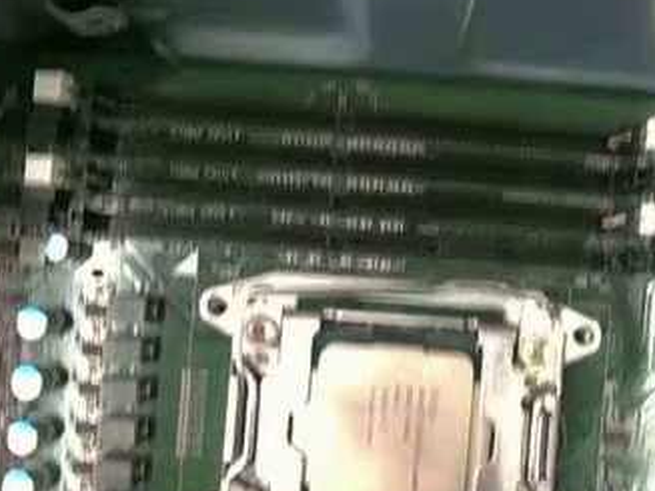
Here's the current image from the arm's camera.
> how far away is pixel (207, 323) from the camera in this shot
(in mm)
That's 209 mm.
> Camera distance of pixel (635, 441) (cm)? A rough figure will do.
I'd say 20 cm.
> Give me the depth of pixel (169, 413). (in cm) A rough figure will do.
Maybe 21 cm.
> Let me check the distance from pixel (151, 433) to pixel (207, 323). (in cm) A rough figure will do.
Close to 3 cm.
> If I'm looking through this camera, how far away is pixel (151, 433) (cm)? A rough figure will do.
Somewhere near 21 cm.
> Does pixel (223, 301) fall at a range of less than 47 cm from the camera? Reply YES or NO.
YES
